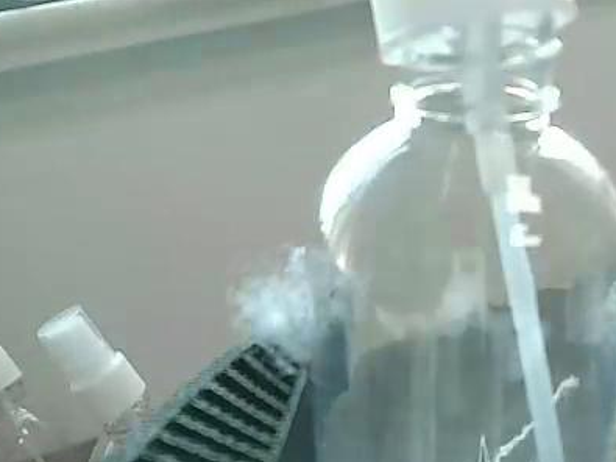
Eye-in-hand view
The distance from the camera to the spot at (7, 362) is 12 inches.
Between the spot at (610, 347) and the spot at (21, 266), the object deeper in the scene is the spot at (21, 266).
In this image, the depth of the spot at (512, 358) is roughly 4 inches.
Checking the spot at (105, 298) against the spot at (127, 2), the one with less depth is the spot at (127, 2).
